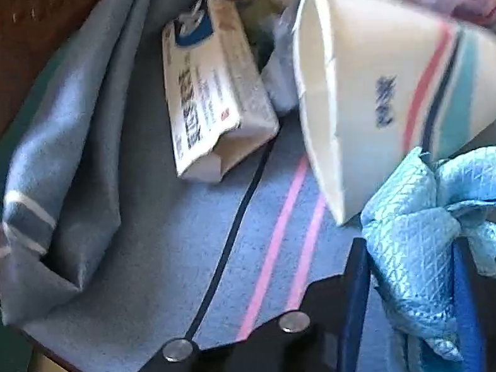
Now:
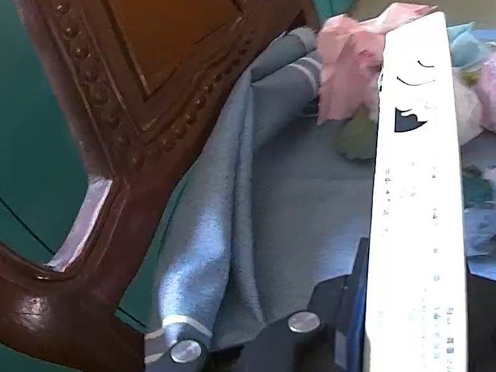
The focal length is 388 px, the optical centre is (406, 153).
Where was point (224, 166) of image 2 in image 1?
[107, 27]
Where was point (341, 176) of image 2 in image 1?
hidden
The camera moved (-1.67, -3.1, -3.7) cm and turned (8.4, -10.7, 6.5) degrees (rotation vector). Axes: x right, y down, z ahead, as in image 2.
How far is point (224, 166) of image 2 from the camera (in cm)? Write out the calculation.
Match in image 1: (107, 27)
Lens distortion: too large to triangulate
Depth ≈ 21.1 cm
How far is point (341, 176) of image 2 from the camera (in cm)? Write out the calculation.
Match in image 1: hidden, so can't triangulate
Depth ≈ 27.7 cm
